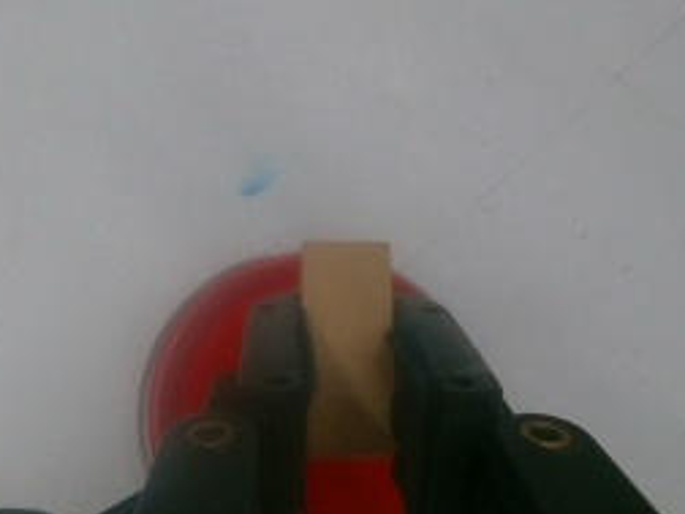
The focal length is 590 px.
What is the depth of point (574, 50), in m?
0.194
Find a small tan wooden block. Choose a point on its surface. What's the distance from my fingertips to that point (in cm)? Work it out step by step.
Where the fingertips would meet: pixel (342, 360), depth ≈ 11.2 cm
Small tan wooden block: pixel (346, 267), depth ≈ 9.9 cm
Ahead = object depth - fingertip depth = 9.9 - 11.2 = -1.3 cm
Right of the fingertips ≈ 0.0 cm
Down from the fingertips ≈ -1.6 cm
Total distance = √(ahead² + right² + down²) = √((-1.3)² + 0.0² + (-1.6)²) = 2.1 cm
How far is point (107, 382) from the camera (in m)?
0.146
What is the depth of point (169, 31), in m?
0.183
